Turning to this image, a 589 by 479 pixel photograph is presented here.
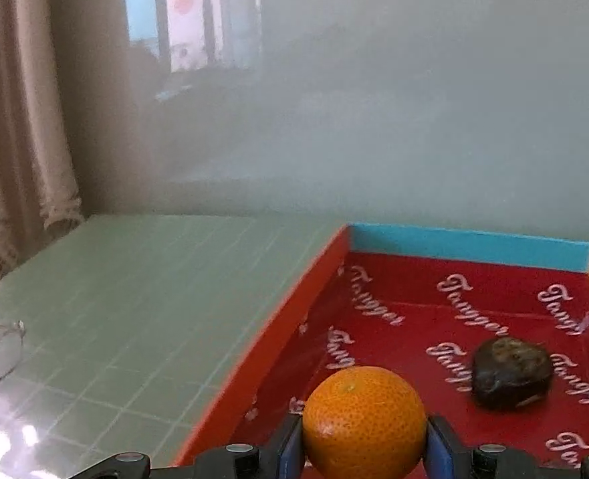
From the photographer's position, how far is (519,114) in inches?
17.47

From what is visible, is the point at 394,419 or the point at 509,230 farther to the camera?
the point at 509,230

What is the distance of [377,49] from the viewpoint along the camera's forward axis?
0.48 meters

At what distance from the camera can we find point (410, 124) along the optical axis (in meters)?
0.49

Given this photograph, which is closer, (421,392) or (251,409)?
(251,409)

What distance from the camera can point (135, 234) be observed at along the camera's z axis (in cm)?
54.0

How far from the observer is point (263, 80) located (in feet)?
1.75

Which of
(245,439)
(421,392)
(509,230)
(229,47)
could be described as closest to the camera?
(245,439)

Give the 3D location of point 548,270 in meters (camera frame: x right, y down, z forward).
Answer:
(0.165, 0.017, 0.298)

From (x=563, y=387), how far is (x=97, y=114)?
0.63m

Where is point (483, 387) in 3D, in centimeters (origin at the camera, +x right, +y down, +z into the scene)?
(9.5, 7.4, 23.2)

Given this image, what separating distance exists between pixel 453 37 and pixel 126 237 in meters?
0.40

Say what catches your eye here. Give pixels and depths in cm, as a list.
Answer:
- orange tangerine (364, 428): 11.8 cm
- dark brown fruit (511, 374): 22.5 cm

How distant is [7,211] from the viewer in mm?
598

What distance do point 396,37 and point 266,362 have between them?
0.37 meters

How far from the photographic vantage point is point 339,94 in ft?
1.67

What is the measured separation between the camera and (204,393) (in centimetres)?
27.6

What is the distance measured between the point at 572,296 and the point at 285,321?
19.6 cm
